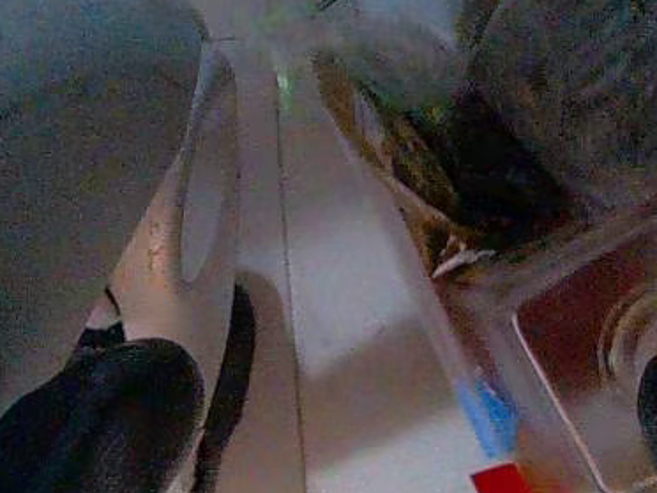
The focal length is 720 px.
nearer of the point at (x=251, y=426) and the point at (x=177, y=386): The point at (x=177, y=386).
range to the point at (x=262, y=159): 55.5 cm.
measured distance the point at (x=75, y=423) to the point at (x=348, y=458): 47.5 cm.
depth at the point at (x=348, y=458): 52.6 cm.
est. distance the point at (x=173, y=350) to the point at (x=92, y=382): 1.9 cm.
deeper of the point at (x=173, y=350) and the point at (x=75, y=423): The point at (x=173, y=350).
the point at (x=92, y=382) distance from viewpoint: 8.1 cm.
